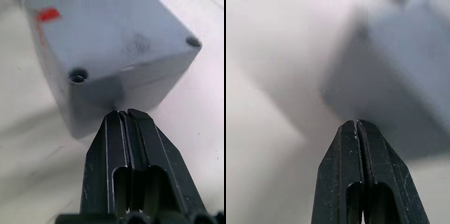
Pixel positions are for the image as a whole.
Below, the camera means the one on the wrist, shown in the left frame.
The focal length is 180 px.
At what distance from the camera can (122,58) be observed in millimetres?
74

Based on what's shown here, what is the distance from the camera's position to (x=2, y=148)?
9.5 cm

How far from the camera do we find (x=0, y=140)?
0.319 ft

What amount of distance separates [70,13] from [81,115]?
4.7 cm

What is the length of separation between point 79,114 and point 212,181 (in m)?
0.09

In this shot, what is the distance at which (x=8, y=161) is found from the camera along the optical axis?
0.09m

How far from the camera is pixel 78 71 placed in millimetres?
69

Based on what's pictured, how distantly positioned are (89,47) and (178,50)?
0.124 feet

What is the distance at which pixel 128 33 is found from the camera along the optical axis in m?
0.08

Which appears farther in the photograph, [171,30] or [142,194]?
[171,30]

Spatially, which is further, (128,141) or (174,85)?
(174,85)

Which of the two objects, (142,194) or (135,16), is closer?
(142,194)

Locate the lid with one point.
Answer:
(141, 37)

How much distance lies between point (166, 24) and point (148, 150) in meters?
0.06

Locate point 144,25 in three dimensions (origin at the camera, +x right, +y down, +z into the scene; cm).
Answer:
(1.5, -4.0, 8.5)

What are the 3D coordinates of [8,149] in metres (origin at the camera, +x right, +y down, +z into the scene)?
(-0.055, 0.020, 0.096)

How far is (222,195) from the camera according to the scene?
10.5 centimetres

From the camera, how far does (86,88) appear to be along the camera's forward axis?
0.235ft
